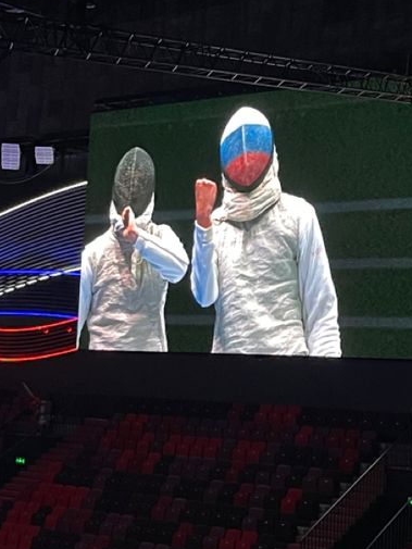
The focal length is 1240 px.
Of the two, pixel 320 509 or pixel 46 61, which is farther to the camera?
pixel 46 61

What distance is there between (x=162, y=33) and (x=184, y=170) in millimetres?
3019

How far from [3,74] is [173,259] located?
23.4 ft

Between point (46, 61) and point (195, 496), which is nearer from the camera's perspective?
point (195, 496)

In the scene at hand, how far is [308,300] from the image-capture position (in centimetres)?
2090

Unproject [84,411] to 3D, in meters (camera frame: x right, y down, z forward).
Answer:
(-2.44, 2.75, 25.07)

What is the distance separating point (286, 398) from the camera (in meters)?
22.6

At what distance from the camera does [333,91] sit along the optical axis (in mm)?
18839

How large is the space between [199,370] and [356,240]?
486 centimetres

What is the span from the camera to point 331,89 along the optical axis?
18.7 metres

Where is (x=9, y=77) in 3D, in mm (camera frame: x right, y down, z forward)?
(-4294, -4297, 27108)

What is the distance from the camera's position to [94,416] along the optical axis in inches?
992

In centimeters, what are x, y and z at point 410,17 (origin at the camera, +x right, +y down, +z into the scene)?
(344, -432, 2069)

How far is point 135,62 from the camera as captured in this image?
59.0ft

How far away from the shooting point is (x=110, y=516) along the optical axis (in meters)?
21.3

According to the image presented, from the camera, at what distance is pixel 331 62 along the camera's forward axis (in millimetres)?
21606

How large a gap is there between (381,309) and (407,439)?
7.39 ft

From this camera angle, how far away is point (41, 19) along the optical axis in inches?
706

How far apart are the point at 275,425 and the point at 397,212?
4641 millimetres

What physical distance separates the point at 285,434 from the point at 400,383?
2.33 meters
